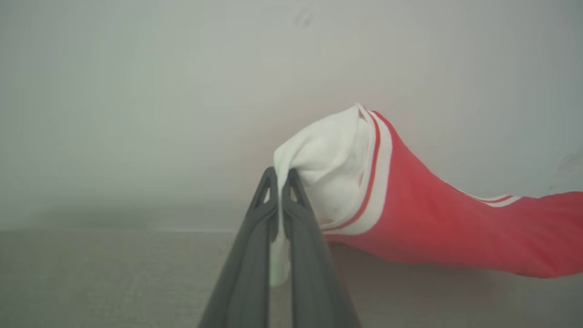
proximity winner the spot at pixel 422,69 vs the spot at pixel 512,120 ... the spot at pixel 422,69
the spot at pixel 503,178 observed depth ... 44.9 centimetres
camera range to the pale wall at pixel 182,91 ... 31.8 centimetres
